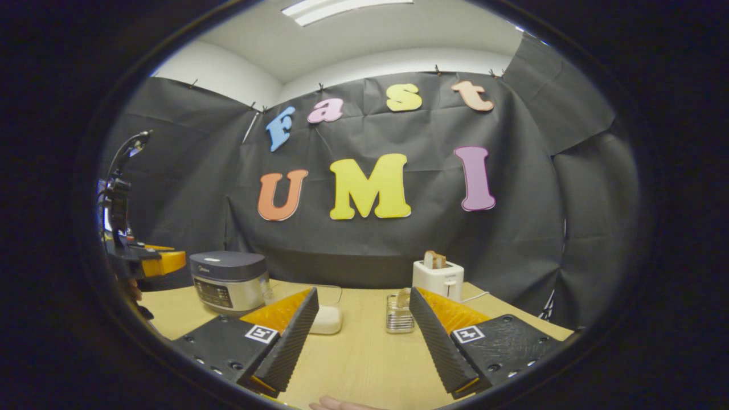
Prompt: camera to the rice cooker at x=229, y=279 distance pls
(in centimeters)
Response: Estimated at 34.0 centimeters.

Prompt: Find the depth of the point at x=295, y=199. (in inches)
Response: 34.1 inches or so.

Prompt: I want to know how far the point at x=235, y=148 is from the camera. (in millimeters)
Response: Roughly 1006 millimeters.

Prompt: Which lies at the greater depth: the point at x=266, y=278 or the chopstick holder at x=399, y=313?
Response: The point at x=266, y=278, I'd say.

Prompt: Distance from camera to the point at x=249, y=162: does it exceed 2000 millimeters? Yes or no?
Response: No.

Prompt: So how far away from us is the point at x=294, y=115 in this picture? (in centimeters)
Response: About 100.9 centimeters.

